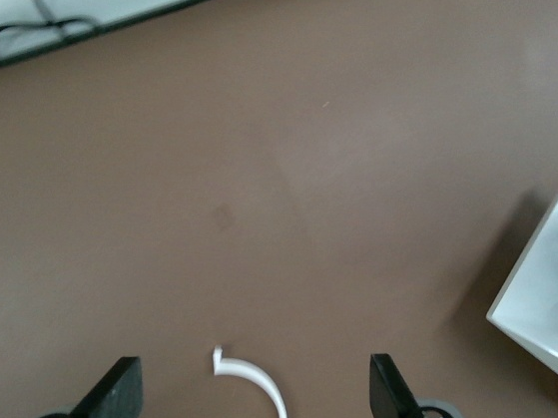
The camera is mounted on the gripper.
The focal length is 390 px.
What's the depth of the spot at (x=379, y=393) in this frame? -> approximately 131mm
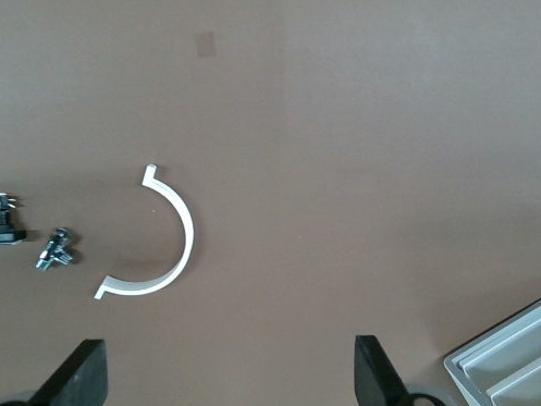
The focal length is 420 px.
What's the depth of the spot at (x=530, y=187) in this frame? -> approximately 596mm
